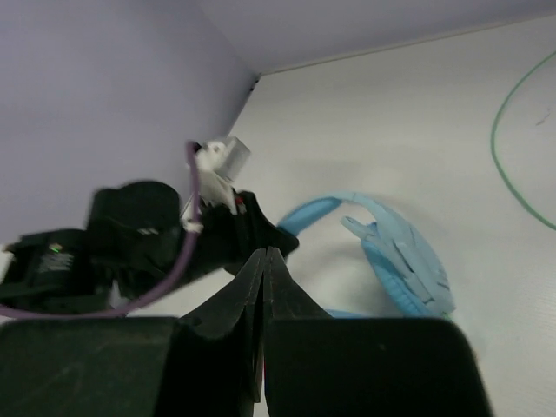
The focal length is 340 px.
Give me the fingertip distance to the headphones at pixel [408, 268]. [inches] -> It measures 8.7 inches.
